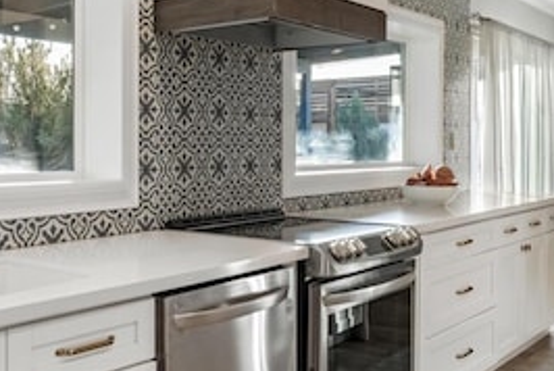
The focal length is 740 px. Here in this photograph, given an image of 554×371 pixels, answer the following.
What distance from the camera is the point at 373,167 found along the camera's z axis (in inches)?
180

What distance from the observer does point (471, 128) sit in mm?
5453

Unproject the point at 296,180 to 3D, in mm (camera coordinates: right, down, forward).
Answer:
(82, -27, 3535)

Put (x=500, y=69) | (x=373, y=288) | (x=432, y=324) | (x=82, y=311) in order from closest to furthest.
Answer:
(x=82, y=311)
(x=373, y=288)
(x=432, y=324)
(x=500, y=69)

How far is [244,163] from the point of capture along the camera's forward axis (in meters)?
3.14

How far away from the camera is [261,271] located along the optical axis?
7.17 ft

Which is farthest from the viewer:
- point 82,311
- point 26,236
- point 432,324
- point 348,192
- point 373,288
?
point 348,192

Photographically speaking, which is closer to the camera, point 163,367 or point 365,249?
point 163,367

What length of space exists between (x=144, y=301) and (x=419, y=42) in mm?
3509

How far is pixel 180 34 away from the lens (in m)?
2.74

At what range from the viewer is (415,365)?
316 cm

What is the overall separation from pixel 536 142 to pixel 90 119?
502cm

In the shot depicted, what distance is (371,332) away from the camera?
272 cm

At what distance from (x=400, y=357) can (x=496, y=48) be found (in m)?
3.55

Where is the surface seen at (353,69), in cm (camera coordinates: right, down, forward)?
(43, -68, 441)

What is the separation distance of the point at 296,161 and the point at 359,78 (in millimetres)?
951

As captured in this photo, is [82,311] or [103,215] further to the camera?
[103,215]

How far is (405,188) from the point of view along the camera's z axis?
13.9 feet

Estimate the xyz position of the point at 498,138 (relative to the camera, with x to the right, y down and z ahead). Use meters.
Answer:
(1.64, -0.36, 5.91)

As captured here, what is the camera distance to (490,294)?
3972mm

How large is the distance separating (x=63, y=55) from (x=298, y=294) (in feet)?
3.89

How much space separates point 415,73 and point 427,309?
80.6 inches

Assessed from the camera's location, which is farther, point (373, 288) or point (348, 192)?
point (348, 192)
